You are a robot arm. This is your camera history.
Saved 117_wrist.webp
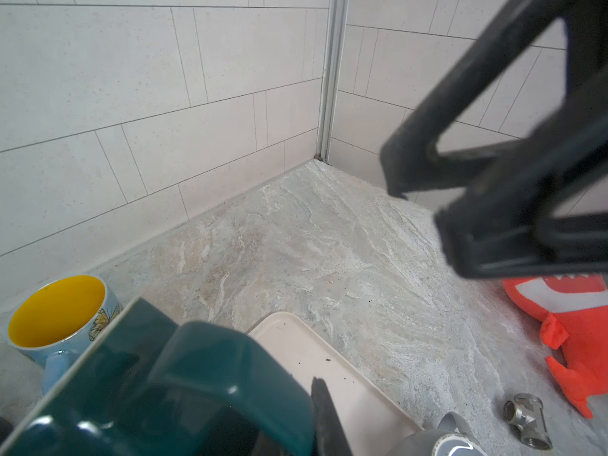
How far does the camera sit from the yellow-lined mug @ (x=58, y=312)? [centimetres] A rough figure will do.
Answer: 27 centimetres
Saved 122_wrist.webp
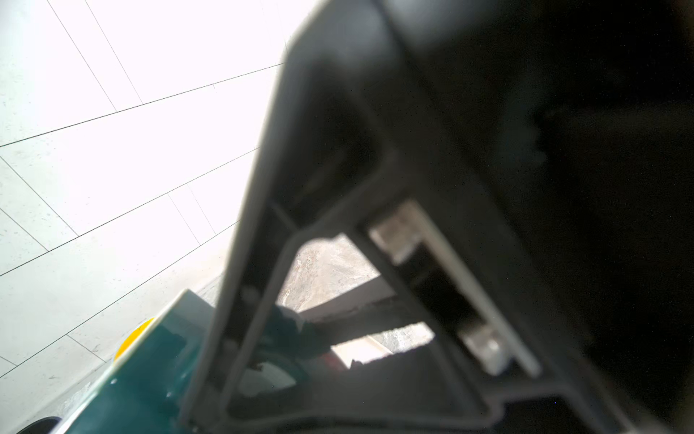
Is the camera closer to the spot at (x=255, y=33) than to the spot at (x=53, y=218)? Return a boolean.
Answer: false
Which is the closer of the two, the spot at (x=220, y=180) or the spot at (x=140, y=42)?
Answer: the spot at (x=140, y=42)
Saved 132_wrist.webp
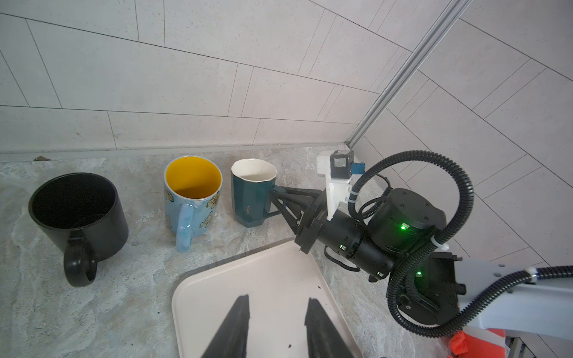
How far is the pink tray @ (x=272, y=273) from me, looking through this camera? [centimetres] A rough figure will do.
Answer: 39 centimetres
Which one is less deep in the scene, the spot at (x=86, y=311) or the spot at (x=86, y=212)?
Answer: the spot at (x=86, y=311)
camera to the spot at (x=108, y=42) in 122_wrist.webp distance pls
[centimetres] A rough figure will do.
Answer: 35 centimetres
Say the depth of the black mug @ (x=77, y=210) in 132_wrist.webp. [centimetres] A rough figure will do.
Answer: 29 centimetres
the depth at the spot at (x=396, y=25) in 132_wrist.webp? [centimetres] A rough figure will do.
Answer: 53 centimetres
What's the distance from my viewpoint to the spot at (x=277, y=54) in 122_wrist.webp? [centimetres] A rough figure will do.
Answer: 53 centimetres
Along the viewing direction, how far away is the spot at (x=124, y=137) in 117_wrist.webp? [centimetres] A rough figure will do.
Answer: 42 centimetres
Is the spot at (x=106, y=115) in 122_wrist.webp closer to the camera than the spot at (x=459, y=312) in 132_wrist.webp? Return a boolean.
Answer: false
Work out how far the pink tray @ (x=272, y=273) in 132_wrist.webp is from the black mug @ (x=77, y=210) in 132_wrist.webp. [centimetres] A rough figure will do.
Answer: 32 centimetres
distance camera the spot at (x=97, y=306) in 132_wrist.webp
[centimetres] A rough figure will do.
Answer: 27 centimetres
